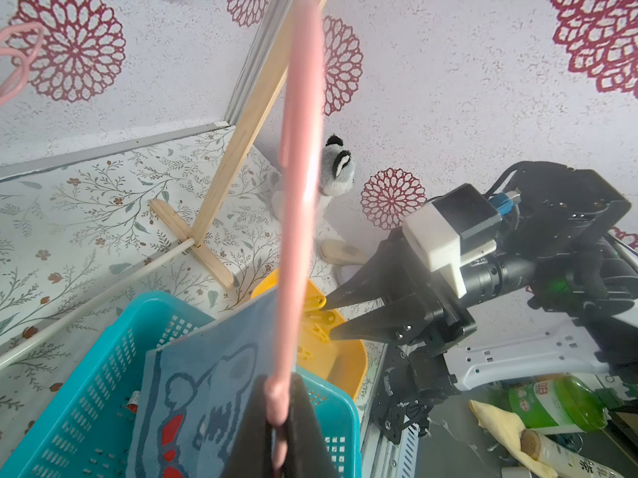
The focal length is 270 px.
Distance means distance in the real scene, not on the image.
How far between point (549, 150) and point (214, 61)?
2.504 feet

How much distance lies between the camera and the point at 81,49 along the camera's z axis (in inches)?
14.79

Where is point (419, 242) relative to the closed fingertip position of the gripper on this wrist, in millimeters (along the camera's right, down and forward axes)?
(79, -47, 96)

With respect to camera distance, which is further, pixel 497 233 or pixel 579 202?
pixel 579 202

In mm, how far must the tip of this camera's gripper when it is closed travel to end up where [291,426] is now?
28

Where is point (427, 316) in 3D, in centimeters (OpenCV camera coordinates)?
(8.4, 5.8, 22.5)

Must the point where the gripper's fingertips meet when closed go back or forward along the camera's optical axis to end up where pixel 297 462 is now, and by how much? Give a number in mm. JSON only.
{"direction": "back", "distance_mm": 37}

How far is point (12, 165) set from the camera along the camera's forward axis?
0.38 metres

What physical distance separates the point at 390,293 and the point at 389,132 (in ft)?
1.81

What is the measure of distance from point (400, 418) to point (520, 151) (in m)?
0.58

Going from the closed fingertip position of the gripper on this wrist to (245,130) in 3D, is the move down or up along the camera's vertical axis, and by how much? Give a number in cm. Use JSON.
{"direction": "up", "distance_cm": 18.5}

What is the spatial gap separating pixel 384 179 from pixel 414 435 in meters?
0.56

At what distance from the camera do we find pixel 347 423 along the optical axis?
1.242 feet

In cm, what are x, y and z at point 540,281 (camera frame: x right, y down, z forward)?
(19.2, 3.5, 26.4)

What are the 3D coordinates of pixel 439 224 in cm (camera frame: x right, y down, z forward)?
(7.7, -0.9, 18.6)

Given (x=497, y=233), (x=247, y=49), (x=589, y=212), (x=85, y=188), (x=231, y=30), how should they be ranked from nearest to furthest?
(x=497, y=233), (x=589, y=212), (x=85, y=188), (x=231, y=30), (x=247, y=49)

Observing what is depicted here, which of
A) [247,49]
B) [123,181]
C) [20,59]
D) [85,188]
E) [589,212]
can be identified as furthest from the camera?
[247,49]

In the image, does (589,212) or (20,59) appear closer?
(589,212)

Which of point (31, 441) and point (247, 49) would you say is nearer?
point (31, 441)

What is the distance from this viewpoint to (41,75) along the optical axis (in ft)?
1.15

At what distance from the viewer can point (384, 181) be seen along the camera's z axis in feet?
2.50

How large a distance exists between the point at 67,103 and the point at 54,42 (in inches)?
3.81

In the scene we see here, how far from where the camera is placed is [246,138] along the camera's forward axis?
35.0 centimetres

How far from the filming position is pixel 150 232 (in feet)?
1.48

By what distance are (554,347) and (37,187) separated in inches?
33.40

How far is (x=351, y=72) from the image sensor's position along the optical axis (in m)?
0.68

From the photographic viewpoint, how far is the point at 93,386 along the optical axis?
0.832ft
